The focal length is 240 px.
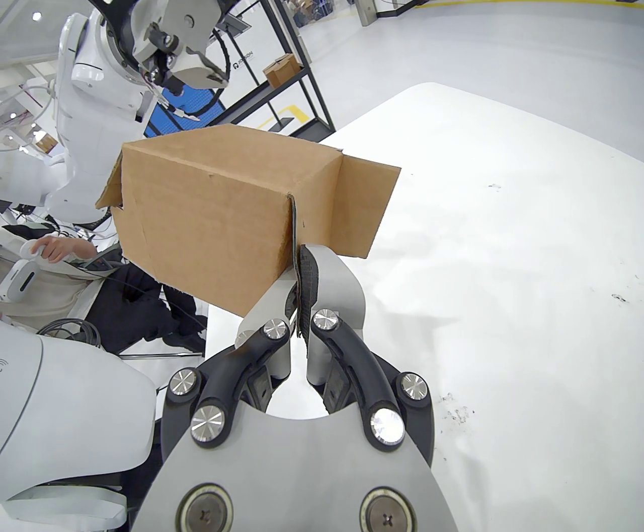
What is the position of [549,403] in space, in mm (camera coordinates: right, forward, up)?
(181, 162, -114)

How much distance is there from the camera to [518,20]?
1800 mm

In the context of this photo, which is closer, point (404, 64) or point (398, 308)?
point (398, 308)

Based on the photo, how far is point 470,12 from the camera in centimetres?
230.8

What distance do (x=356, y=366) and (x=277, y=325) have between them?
30 millimetres

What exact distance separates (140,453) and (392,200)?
0.53 metres

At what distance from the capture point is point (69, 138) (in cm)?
28.2

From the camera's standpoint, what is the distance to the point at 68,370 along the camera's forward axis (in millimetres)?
297

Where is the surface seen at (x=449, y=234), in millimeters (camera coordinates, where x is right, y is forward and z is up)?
(169, 288, 24)

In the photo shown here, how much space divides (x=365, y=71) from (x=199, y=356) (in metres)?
2.97

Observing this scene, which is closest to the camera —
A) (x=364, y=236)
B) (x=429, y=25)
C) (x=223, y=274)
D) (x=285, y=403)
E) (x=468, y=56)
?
(x=223, y=274)

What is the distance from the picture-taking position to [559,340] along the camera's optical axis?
7.10 inches

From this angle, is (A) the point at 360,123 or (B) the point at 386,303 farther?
(A) the point at 360,123

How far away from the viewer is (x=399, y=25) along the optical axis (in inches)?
117.14

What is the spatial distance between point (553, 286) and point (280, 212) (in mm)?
265

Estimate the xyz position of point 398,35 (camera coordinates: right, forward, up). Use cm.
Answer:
(108.8, 279.8, 269.1)

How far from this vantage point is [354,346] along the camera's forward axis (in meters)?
0.07

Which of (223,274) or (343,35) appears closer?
(223,274)

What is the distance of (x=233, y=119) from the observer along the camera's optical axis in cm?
117.6

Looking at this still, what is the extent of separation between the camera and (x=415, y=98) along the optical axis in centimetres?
50.8

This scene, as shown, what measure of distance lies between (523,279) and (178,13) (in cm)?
36.4

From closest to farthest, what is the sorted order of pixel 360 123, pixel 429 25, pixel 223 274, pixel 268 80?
pixel 223 274 < pixel 360 123 < pixel 268 80 < pixel 429 25

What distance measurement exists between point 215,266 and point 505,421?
23.8 cm
